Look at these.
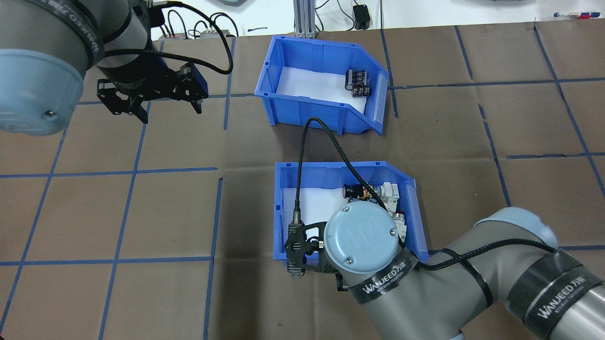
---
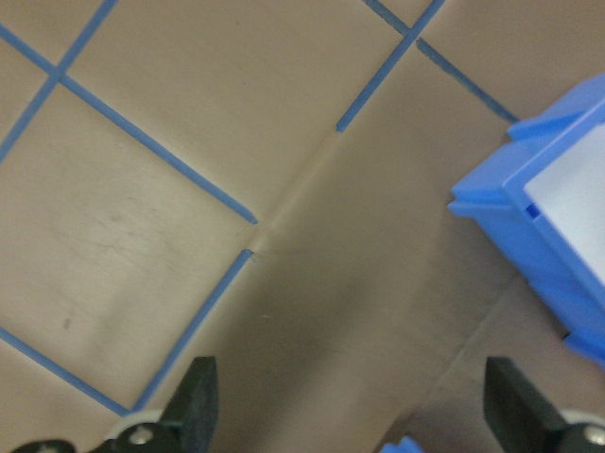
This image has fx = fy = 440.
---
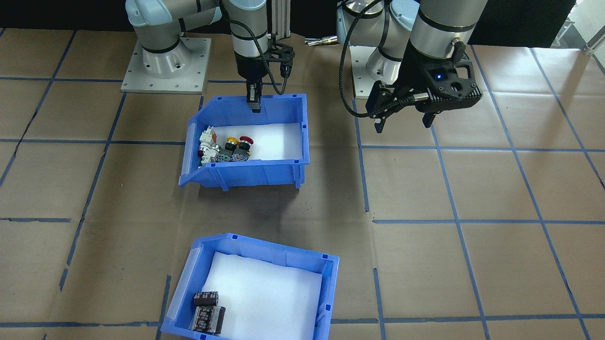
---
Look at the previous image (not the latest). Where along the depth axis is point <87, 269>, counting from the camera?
40.3 centimetres.

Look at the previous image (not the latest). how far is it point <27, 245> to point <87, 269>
6.0 centimetres.

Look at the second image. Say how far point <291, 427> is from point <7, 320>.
28.5 centimetres.

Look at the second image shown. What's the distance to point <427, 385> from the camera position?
40.8 centimetres.

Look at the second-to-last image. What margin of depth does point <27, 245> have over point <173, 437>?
29.7 centimetres.

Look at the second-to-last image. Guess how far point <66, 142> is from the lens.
39.4 centimetres.

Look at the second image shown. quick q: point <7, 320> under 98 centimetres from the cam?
Yes.

